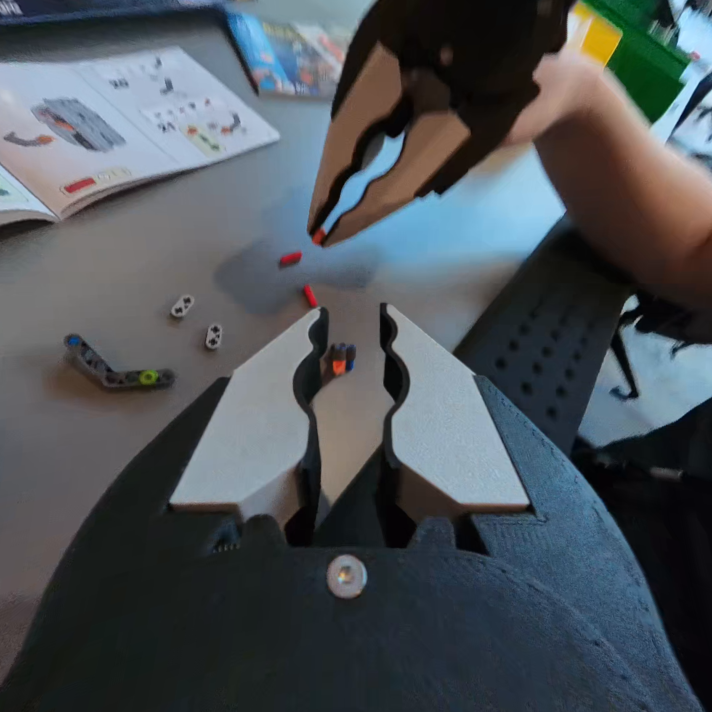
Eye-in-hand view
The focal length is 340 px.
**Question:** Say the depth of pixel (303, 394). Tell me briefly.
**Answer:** Pixel (303, 394) has a depth from the camera of 9.5 cm.

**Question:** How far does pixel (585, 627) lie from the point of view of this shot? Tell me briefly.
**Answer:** The estimated depth of pixel (585, 627) from the camera is 4.7 cm.

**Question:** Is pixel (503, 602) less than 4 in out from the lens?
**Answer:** yes

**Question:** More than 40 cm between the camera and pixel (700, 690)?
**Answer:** no

